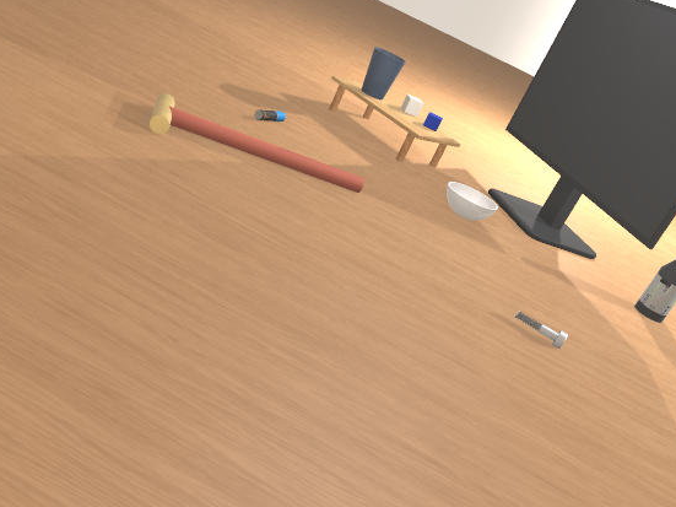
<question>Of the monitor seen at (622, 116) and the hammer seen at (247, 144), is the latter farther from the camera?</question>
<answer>no</answer>
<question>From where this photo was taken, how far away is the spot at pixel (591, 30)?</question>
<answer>1.43 m</answer>
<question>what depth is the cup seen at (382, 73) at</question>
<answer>1.46 m</answer>
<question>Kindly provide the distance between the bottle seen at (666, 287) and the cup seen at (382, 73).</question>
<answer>0.69 m</answer>
